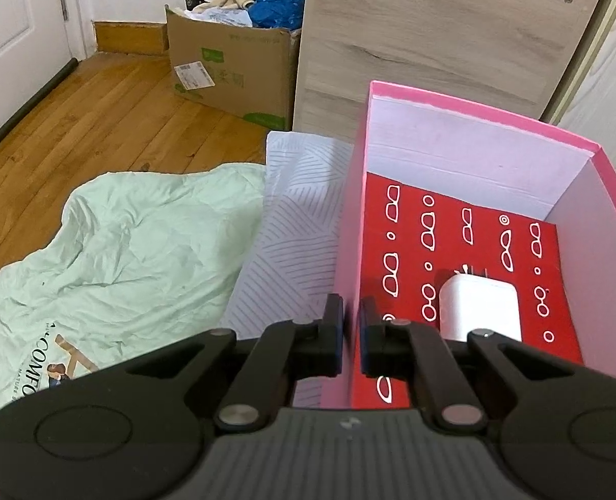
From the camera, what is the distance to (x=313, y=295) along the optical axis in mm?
271

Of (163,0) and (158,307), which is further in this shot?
(163,0)

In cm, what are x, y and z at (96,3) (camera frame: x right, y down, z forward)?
(-76.3, -81.3, 95.3)

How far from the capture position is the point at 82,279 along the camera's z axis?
1.921 ft

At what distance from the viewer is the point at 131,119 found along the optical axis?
0.901 metres

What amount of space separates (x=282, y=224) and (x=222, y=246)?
0.398 m

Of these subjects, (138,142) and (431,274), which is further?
(138,142)

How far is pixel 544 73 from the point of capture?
1.628ft

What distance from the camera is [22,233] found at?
67.3 cm

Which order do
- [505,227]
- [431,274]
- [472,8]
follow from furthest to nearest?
[472,8], [505,227], [431,274]

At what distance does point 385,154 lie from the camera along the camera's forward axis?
0.290 meters

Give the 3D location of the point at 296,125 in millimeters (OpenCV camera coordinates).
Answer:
(-27, -254, 753)

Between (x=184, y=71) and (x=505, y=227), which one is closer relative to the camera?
(x=505, y=227)

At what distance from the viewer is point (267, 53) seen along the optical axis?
709mm

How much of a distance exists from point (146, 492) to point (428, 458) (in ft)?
0.144

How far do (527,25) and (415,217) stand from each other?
44.2 cm

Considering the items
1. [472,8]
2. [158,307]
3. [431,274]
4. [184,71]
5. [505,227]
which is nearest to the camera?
[431,274]

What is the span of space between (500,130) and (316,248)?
0.170 meters

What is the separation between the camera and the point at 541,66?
1.606 feet

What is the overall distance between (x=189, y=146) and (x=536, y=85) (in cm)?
75.3

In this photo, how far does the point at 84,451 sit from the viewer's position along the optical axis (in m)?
0.051

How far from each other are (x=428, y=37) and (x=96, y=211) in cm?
67.4

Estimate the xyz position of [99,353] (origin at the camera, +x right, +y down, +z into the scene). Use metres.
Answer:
(-0.348, 0.176, 0.549)
